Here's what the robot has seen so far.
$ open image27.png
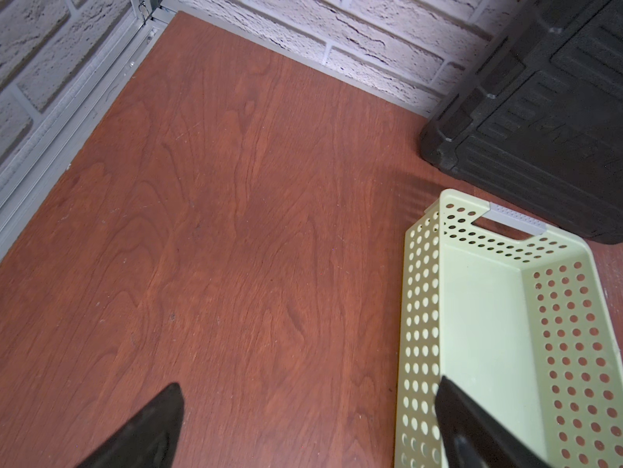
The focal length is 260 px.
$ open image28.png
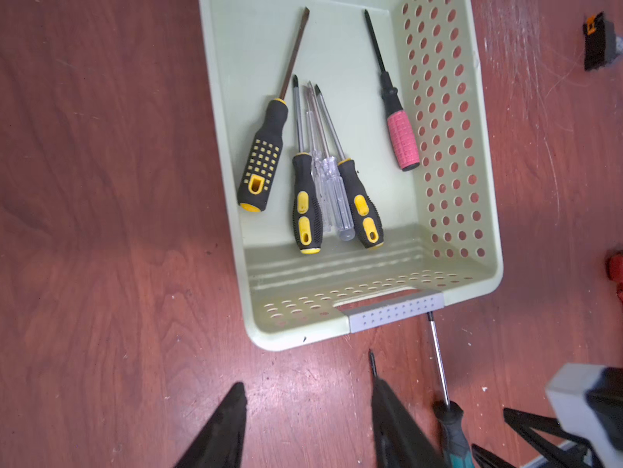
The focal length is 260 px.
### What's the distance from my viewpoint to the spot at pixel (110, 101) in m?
0.210

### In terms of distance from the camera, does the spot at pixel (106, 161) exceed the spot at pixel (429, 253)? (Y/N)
N

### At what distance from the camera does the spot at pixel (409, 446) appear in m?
0.063

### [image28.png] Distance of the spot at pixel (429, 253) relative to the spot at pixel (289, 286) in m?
0.152

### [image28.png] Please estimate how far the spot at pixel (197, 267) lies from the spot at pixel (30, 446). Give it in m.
0.158

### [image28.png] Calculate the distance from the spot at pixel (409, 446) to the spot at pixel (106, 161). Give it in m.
0.255

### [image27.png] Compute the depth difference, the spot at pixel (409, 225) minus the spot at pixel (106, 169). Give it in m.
0.068

